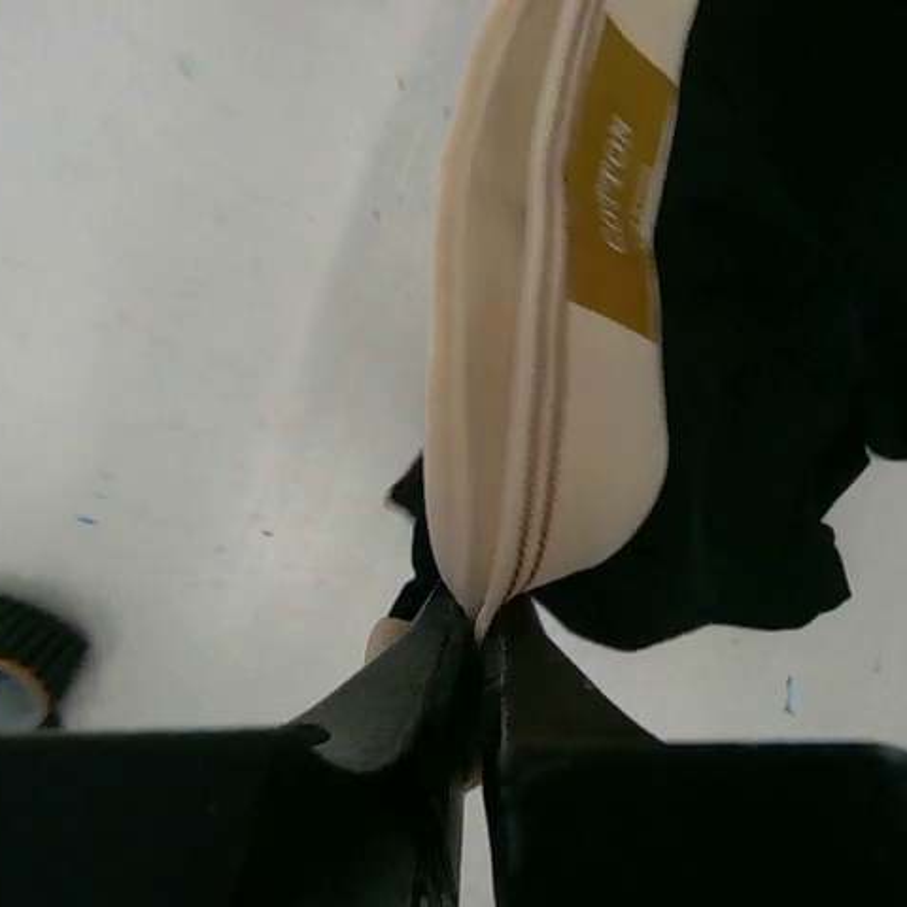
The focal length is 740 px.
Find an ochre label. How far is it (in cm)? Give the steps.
Position in the image: (615, 169)
Edges: (607, 316), (628, 41)
Span in pixels = sqrt((628 - 607)^2 + (316 - 41)^2) = 276 px
Real span ≈ 5.1 cm
Depth = focal length * real span / span in pixels = 740 * 5.1 / 276 = 13.7 cm
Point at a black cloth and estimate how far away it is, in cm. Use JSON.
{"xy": [845, 161], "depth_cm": 25.4}
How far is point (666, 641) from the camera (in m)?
0.280
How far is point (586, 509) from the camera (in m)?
0.132
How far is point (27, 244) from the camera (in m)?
0.244
